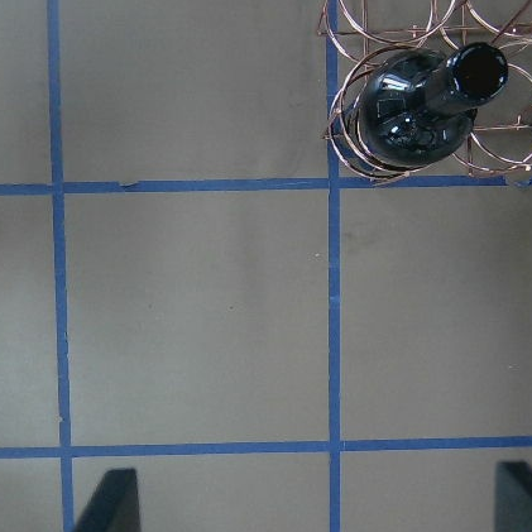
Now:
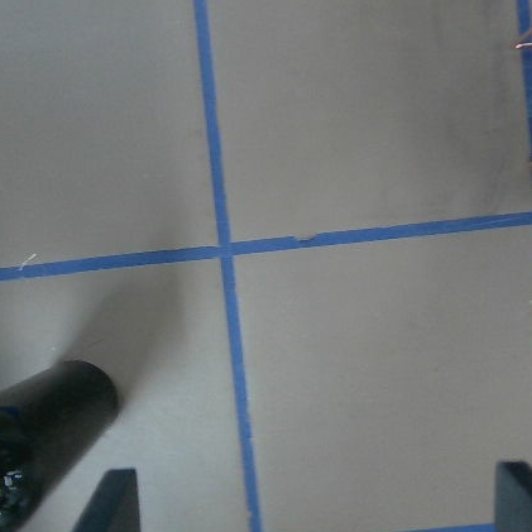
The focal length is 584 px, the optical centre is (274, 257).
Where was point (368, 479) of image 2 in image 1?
[167, 397]
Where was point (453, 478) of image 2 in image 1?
[239, 401]
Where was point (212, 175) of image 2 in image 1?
[50, 120]
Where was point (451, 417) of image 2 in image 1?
[242, 349]
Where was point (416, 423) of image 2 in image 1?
[211, 352]
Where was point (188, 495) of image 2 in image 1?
[10, 400]
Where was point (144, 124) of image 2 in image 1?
out of view
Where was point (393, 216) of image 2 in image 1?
[205, 171]
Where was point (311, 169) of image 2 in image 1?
[137, 124]
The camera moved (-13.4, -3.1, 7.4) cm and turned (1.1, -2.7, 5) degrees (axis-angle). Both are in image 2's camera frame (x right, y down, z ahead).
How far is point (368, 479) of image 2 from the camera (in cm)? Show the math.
In image 1: (167, 397)
Lens distortion: small
Without the rotation = (167, 397) rotated by (-1.1, 2.7, -5) degrees = (208, 415)
Parallax in x = 208 − 368 = -160 px
Pixels from centre = 208 − 274 = -66 px
Depth = (focal length × move right − pixels from centre × move ahead) / parallax = (584 × (-13.4) − (-66) × 7.4) / (-160) = (-7825.6 − (-488.4)) / (-160) = -7337.2 / (-160) = 45.9 cm
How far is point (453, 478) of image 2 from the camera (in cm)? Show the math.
In image 1: (239, 401)
Lens distortion: small
Without the rotation = (239, 401) rotated by (-1.1, 2.7, -5) degrees = (280, 414)
Parallax in x = 280 − 453 = -173 px
Pixels from centre = 280 − 274 = 6 px
Depth = (focal length × move right − pixels from centre × move ahead) / parallax = (584 × (-13.4) − 6 × 7.4) / (-173) = (-7825.6 − 44.4) / (-173) = -7870 / (-173) = 45.5 cm
